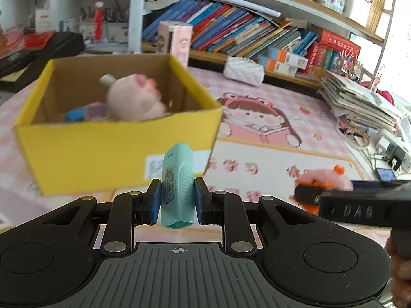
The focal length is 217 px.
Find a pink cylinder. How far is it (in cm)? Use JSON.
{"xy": [175, 42], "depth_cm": 47.8}
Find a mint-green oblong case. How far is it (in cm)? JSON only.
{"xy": [178, 186], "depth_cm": 12.8}
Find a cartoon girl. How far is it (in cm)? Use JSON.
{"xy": [260, 119], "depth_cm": 48.7}
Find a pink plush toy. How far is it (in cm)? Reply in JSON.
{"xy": [134, 99], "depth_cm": 29.0}
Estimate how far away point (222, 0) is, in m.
0.624
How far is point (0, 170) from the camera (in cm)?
25.8
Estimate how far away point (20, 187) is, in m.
0.246
